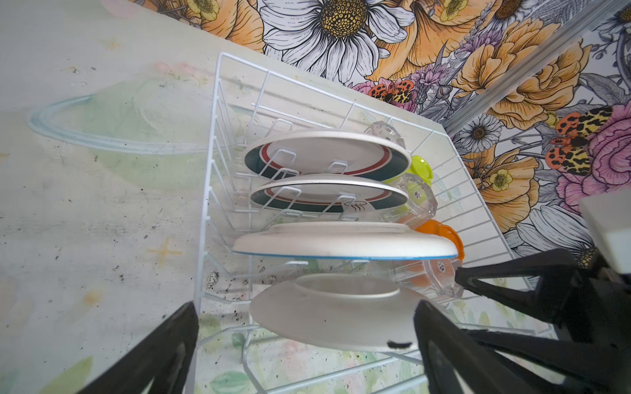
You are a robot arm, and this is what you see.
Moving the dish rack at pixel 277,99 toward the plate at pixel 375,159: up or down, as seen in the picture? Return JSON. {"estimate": "down"}
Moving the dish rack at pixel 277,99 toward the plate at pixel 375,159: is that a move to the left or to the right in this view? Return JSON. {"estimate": "right"}
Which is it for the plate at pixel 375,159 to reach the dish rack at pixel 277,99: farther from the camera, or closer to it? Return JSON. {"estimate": "farther"}
